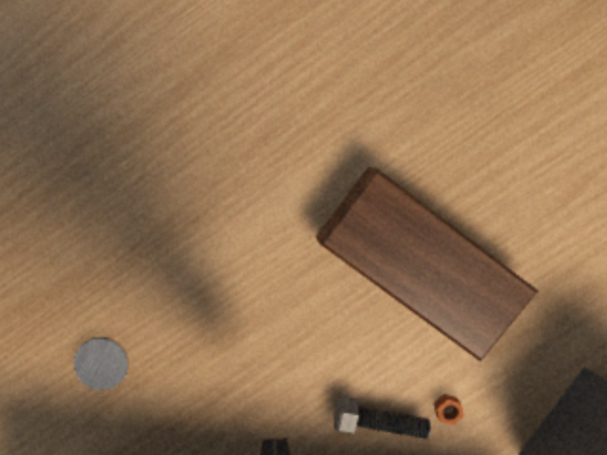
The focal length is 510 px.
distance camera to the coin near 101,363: 195 millimeters
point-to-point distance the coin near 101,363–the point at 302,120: 121 millimeters
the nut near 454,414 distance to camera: 207 millimeters
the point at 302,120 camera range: 189 millimeters
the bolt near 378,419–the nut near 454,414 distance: 32 millimeters
